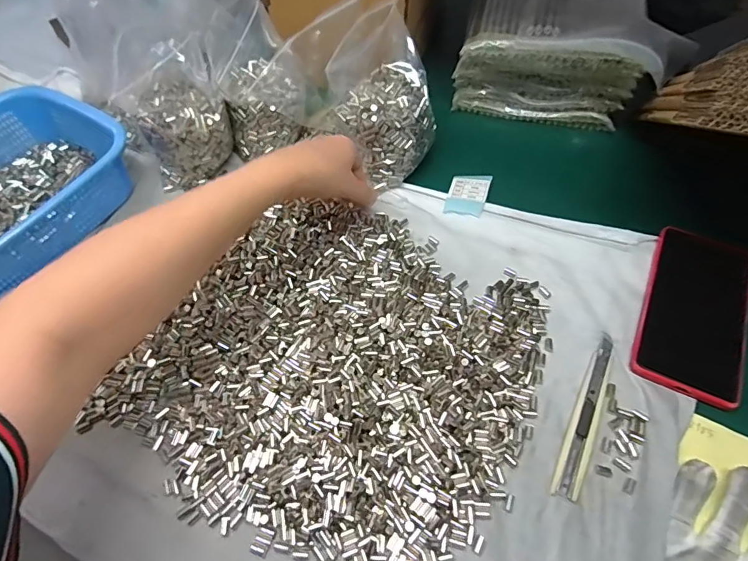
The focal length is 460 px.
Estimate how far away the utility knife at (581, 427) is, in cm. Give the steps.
Opposite edges: (610, 337), (563, 496)
True span across the view ≈ 13.0 cm
Span in pixels = √((610 − 563)² + (496 − 337)²) = 166 px
Depth = focal length × true span / span in pixels = 460 × 13.0 / 166 = 36.0 cm
